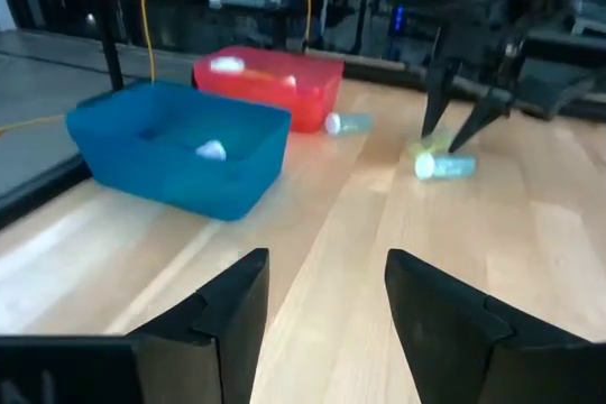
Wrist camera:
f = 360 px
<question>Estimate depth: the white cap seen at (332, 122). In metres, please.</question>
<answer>0.479 meters</answer>
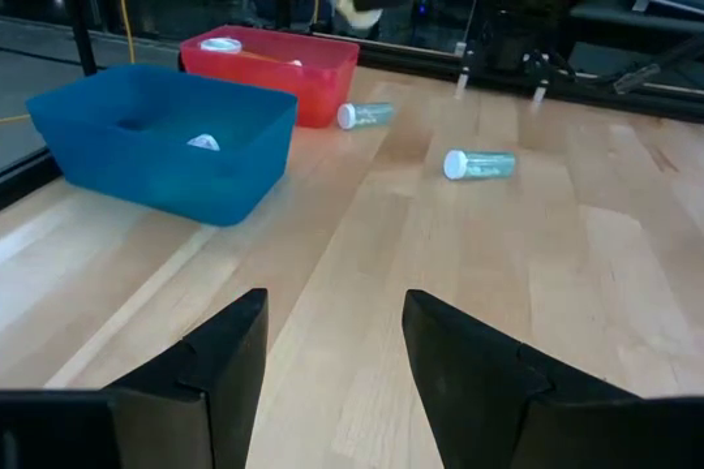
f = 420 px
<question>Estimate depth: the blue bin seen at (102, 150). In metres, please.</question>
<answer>0.312 meters</answer>
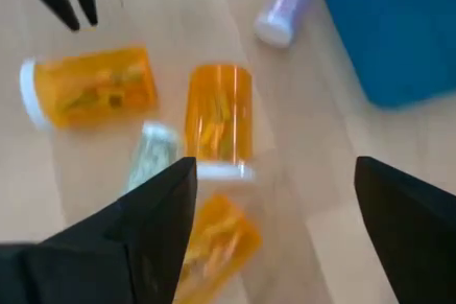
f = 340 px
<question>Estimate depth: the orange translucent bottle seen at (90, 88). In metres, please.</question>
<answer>0.194 meters</answer>
